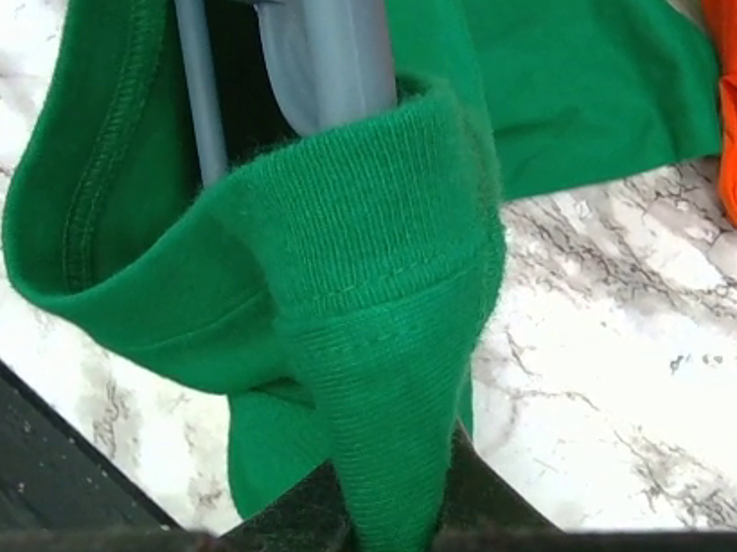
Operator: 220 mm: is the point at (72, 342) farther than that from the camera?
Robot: yes
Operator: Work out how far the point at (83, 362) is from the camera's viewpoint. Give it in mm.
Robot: That's 394 mm.
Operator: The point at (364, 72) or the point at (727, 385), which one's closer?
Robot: The nearer one is the point at (364, 72).
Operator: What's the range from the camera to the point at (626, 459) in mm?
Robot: Approximately 371 mm.
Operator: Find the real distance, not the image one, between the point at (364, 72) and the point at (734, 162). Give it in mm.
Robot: Looks like 322 mm.
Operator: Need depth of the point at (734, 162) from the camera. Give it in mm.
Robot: Estimated at 347 mm.
